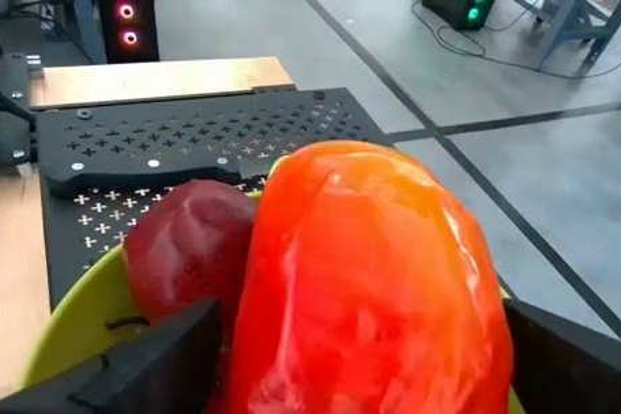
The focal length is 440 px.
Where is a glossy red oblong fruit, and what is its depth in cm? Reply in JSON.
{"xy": [364, 339], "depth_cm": 7.3}
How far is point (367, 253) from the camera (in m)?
0.08
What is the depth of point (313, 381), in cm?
7.3
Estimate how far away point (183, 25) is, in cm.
250.9
